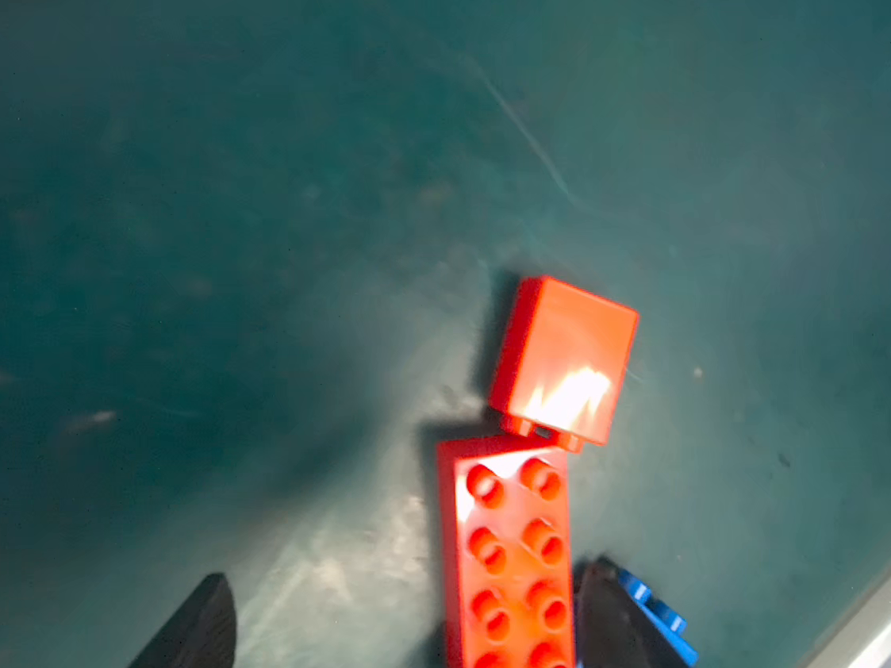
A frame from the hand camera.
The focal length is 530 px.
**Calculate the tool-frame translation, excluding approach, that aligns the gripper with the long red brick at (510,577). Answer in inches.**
right 1.1 inches and down 1.8 inches

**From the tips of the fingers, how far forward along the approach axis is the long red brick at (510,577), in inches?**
1.1 inches

